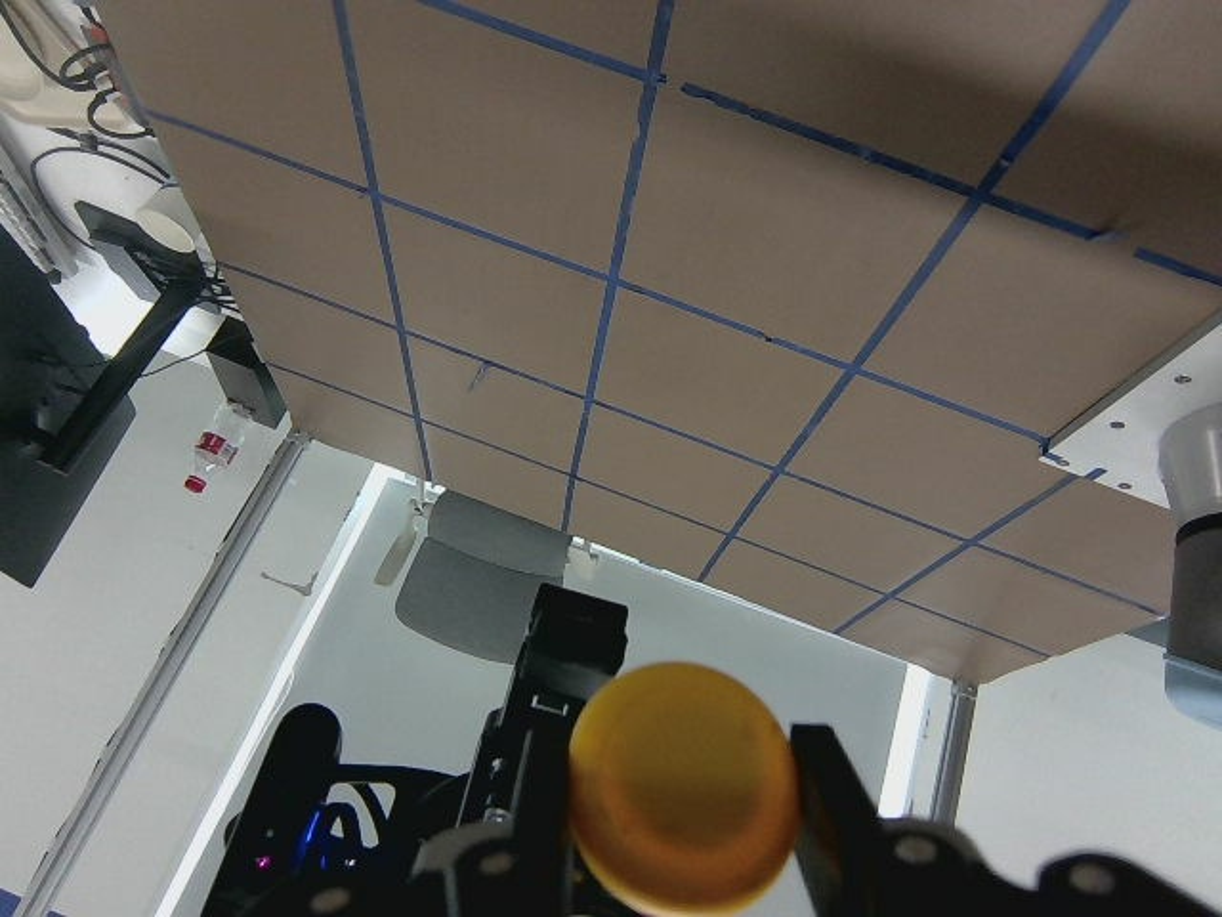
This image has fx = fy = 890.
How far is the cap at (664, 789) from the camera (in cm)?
13.8
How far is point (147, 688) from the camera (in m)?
1.289
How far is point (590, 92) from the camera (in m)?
0.645
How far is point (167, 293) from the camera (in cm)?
124.7
